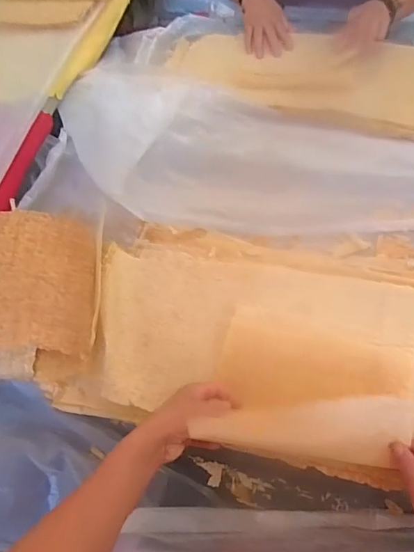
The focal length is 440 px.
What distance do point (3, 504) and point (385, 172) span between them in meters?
0.827

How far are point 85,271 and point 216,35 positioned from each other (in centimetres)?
74.5

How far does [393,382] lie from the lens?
0.568 metres

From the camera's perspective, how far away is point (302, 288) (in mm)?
652

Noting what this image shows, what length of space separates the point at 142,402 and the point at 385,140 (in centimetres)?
67.1

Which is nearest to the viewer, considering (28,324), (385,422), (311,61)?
(385,422)

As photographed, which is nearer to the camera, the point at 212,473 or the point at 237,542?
the point at 237,542

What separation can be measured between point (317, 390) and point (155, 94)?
0.664 m

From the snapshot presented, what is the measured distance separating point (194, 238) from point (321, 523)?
49.2cm

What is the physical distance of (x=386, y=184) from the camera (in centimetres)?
81.0

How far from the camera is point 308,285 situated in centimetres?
65.5

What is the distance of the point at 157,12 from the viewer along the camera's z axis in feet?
5.936

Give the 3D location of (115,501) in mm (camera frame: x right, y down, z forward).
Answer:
(-91, 227, 425)

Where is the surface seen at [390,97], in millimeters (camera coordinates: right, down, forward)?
(371, -357, 895)

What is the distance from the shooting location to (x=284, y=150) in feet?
2.903

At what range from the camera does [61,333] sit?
2.172ft

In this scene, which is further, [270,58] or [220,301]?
[270,58]

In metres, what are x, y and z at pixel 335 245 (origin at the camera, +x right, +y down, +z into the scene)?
(0.229, -0.052, 0.769)

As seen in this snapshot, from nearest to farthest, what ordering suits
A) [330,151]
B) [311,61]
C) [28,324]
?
[28,324]
[330,151]
[311,61]

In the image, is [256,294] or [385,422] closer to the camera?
[385,422]

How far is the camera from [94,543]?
1.306ft

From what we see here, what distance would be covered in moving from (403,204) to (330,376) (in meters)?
0.385

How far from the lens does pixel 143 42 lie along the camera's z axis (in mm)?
1109
